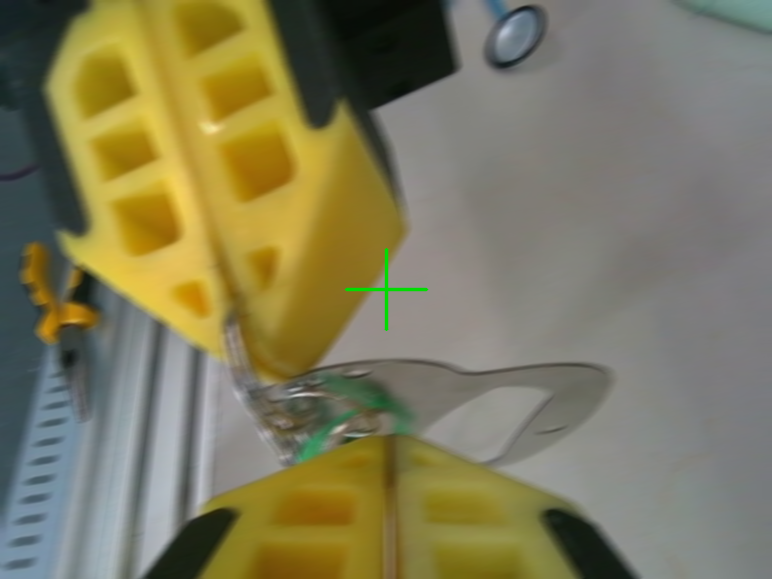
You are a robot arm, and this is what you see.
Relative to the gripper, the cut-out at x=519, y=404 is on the right.
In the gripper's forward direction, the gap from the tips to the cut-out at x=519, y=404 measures 120 millimeters.
